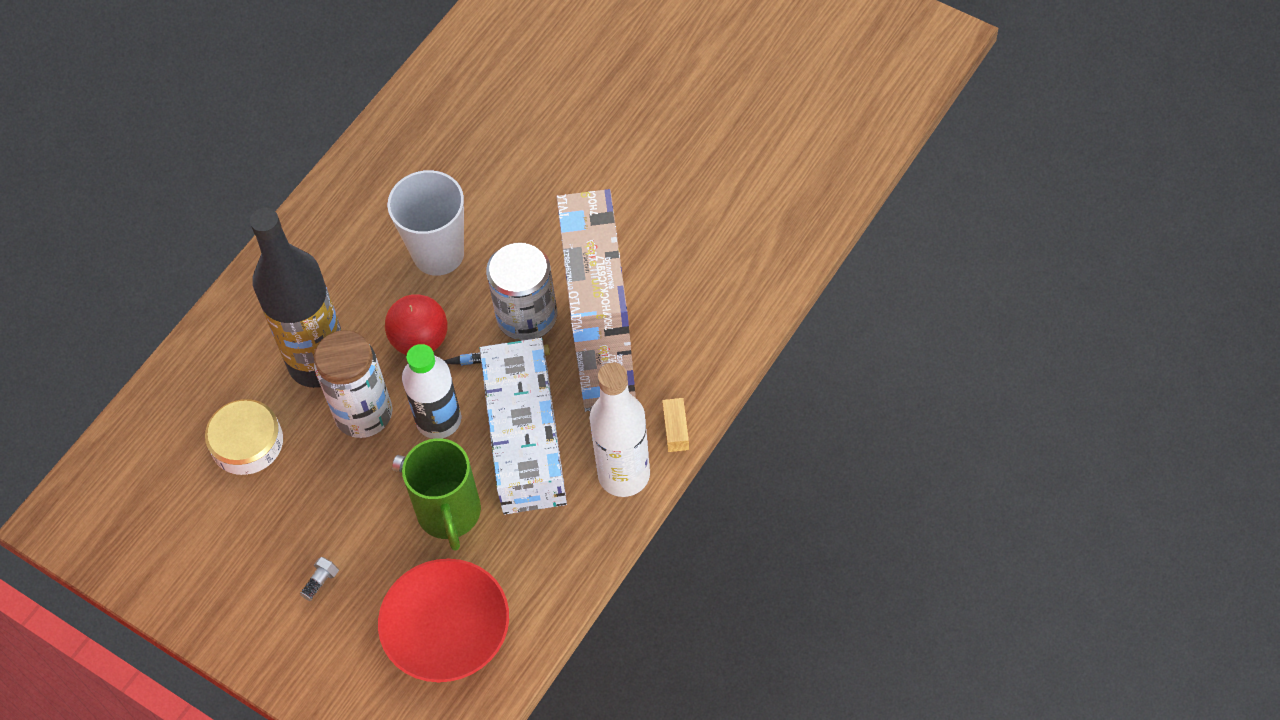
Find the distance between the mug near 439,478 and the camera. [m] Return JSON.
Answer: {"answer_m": 2.17}
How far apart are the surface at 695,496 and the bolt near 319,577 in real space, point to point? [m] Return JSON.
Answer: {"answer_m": 1.13}
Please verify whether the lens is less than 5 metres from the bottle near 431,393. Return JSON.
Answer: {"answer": true}
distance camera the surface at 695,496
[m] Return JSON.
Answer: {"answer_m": 3.15}
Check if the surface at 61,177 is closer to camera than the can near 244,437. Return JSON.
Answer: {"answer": false}
